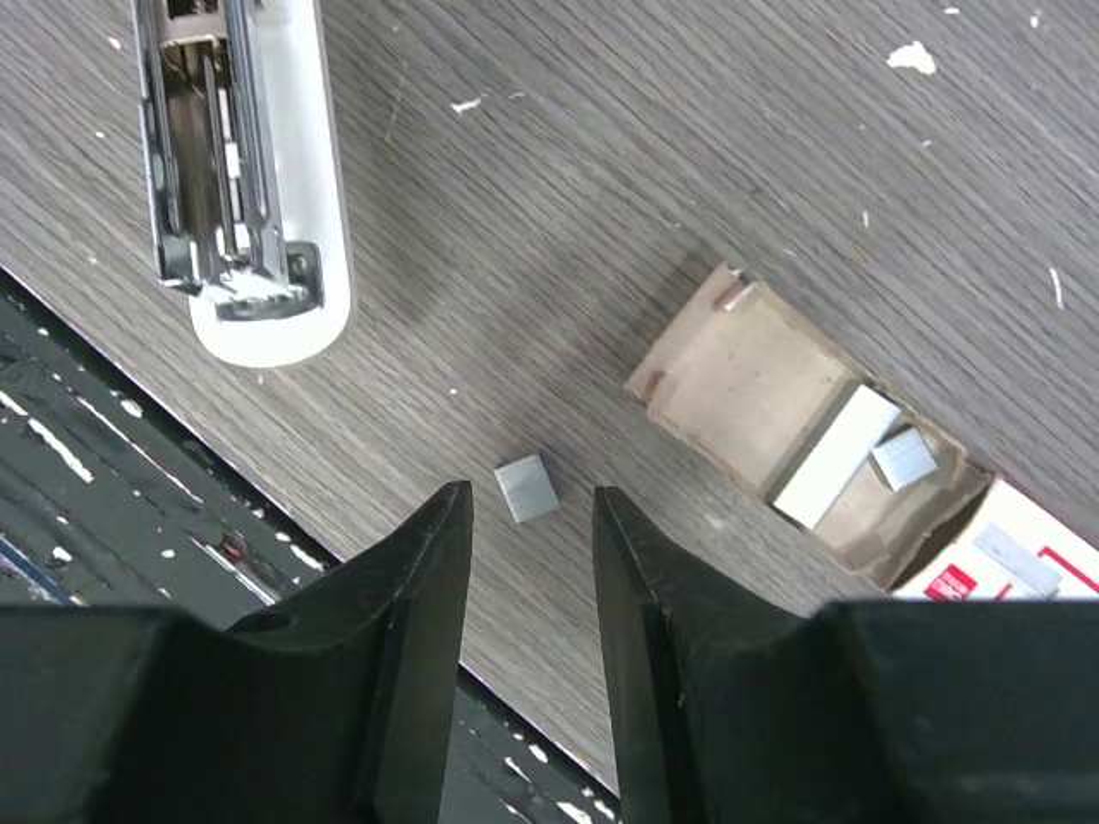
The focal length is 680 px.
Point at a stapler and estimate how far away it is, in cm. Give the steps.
Position in the image: (237, 129)
Edge pixels: (147, 189), (339, 169)
Span in the image = sqrt((339 - 147)^2 + (189 - 169)^2) = 193 px
True span: about 3.1 cm
Depth = focal length * true span / span in the image = 680 * 3.1 / 193 = 10.9 cm
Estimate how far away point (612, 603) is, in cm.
10.7
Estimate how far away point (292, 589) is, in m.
0.190
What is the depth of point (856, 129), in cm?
16.0
